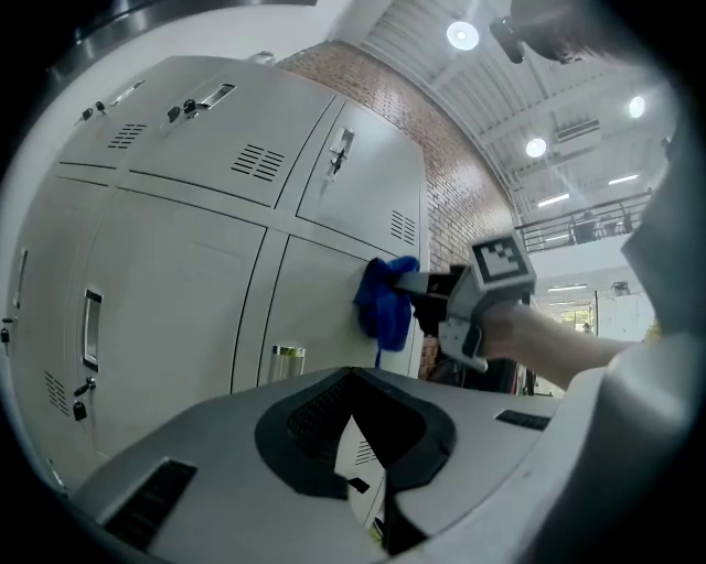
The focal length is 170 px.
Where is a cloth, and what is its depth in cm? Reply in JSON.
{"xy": [386, 304], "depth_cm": 23.1}
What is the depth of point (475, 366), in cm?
15.2
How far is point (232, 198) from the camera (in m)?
0.178
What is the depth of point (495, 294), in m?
0.143
